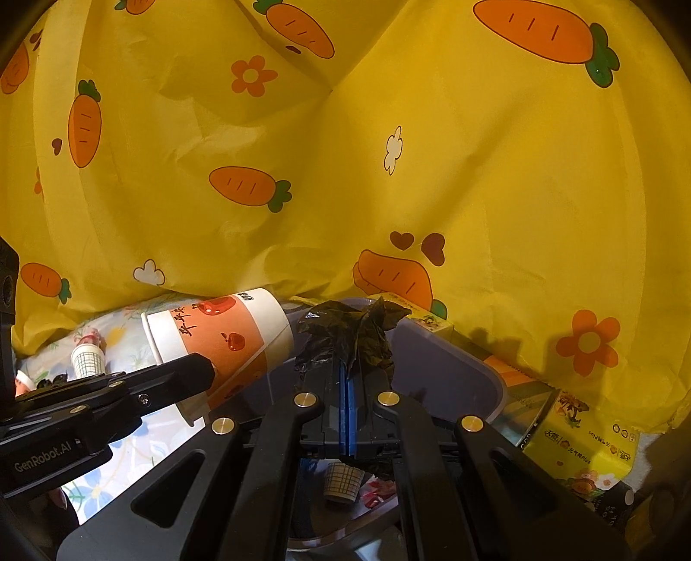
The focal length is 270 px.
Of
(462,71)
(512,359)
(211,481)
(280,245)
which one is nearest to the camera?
(211,481)

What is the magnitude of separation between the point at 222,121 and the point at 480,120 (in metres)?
0.435

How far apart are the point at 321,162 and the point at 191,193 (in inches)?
10.34

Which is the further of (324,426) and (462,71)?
(462,71)

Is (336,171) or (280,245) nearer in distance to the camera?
(336,171)

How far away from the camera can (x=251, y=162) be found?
0.451 metres

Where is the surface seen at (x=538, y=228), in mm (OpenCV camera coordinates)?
(205, -57, 222)

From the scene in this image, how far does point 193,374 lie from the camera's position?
0.343ft

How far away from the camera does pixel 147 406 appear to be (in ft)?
0.255

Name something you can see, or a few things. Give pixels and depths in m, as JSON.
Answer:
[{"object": "black plastic scrap", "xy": [350, 332], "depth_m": 0.115}, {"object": "purple bin", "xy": [454, 367], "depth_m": 0.244}]

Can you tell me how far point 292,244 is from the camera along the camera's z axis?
0.560 metres

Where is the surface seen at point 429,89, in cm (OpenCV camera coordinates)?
(10.7, -24.1, 25.7)

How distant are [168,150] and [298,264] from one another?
14.68 inches

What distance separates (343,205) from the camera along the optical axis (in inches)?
19.32

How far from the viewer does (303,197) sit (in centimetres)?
52.1

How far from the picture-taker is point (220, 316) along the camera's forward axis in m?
0.137

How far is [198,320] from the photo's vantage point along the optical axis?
0.418 ft

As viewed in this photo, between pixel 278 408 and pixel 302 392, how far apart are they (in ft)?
0.034
